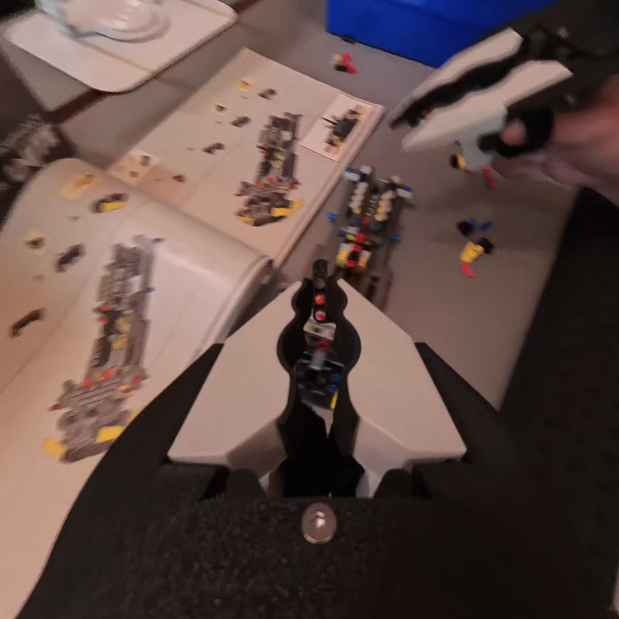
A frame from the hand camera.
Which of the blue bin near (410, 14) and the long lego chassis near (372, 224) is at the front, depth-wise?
long lego chassis
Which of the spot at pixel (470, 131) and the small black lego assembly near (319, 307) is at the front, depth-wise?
small black lego assembly near (319, 307)
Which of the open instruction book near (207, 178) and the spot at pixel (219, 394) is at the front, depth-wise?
spot at pixel (219, 394)
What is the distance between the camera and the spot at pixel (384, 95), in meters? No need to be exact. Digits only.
0.38
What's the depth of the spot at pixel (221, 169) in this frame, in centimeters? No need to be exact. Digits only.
30
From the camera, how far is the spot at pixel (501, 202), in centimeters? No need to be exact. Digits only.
32
